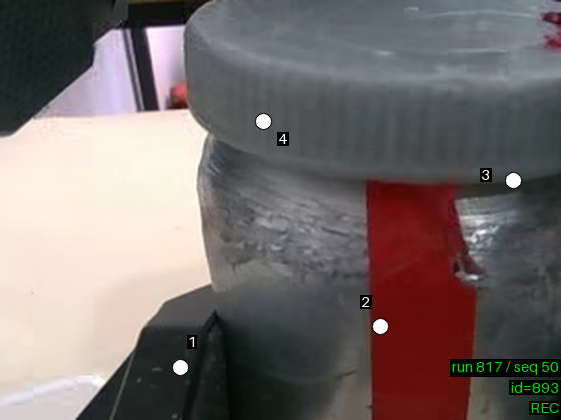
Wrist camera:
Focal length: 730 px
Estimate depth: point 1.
7.4 cm
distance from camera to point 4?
6.6 cm
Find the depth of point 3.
6.3 cm
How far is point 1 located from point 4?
2.7 cm
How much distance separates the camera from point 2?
6.7 cm
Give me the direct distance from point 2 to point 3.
1.8 cm
